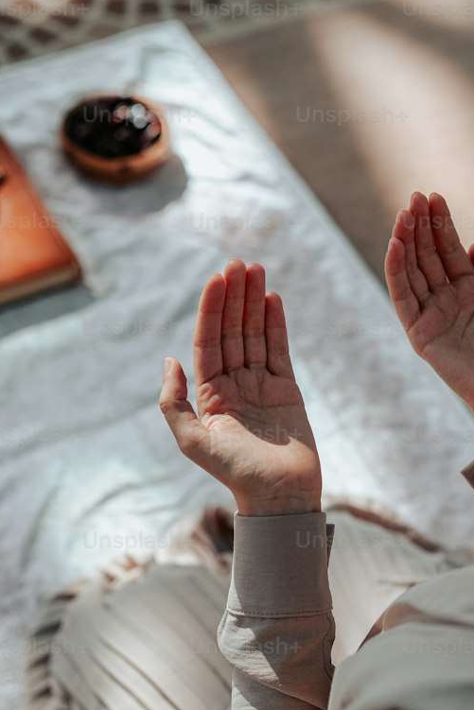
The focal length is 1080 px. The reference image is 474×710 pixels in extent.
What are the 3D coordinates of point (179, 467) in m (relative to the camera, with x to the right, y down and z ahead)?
(-0.10, 0.21, 1.98)

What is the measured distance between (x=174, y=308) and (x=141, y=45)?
0.81 meters

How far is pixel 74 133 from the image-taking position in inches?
90.7

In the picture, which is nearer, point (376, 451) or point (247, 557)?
point (247, 557)

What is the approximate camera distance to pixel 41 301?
2186 mm

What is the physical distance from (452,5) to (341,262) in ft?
3.48

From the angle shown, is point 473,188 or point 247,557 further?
point 473,188

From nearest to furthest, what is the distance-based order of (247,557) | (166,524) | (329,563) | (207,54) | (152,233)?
1. (247,557)
2. (329,563)
3. (166,524)
4. (152,233)
5. (207,54)

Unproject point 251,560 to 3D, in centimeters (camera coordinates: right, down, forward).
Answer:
(1, 20, 107)

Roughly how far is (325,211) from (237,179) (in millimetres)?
212

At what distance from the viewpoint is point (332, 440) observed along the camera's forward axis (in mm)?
2037

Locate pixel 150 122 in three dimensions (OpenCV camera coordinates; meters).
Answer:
(-0.18, -0.49, 2.30)

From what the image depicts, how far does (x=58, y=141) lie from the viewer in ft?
7.97

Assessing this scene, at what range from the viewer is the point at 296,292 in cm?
225

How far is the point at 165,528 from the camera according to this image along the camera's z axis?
6.19 ft

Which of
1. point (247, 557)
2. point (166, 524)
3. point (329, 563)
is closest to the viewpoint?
point (247, 557)

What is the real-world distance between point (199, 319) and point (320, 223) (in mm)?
1215

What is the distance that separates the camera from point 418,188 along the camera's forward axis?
2.53 meters

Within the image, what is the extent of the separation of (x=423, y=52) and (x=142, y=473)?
1466 millimetres

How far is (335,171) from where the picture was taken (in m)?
2.53

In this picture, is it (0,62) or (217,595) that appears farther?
(0,62)

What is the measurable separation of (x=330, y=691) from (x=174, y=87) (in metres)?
1.89

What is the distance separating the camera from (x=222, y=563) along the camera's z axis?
5.24ft
